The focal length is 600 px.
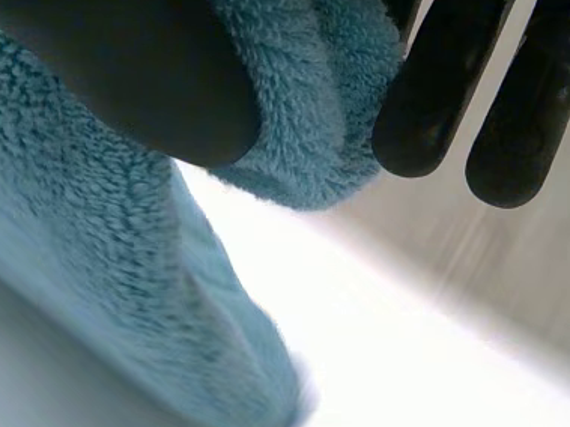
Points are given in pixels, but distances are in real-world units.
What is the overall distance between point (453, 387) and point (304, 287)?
170mm

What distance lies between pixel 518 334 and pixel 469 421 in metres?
0.202

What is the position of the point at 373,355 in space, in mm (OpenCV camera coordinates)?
(77, 122, 513)

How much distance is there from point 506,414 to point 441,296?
0.202 m

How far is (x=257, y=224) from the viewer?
0.711 metres

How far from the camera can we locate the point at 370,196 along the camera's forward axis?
743 millimetres

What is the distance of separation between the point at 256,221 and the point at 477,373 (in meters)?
0.306

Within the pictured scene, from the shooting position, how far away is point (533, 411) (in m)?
0.527

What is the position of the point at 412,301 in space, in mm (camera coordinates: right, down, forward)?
(145, 99, 669)

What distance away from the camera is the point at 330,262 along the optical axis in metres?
0.690

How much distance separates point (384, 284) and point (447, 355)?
136 millimetres

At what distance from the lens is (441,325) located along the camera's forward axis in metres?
0.637

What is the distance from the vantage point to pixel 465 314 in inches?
26.38

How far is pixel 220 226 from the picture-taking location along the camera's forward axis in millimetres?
663

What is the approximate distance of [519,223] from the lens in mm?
630

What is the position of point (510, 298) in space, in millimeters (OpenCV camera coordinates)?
(247, 93, 638)

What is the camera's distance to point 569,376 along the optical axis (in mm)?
601

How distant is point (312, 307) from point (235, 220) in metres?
0.182
